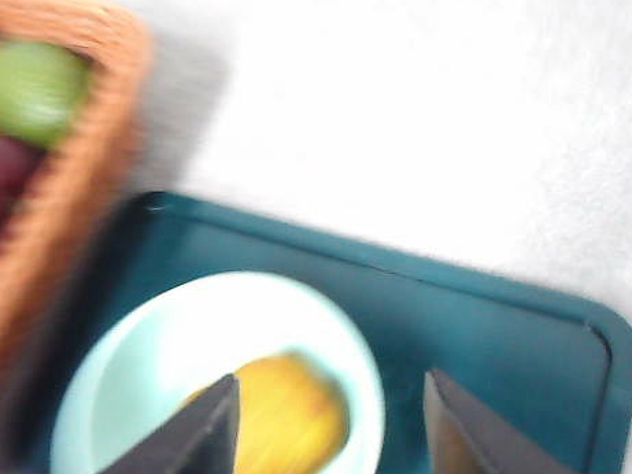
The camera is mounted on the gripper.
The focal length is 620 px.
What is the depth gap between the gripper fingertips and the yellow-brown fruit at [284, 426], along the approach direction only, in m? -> Approx. 0.098 metres
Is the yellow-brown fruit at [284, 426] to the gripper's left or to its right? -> Left
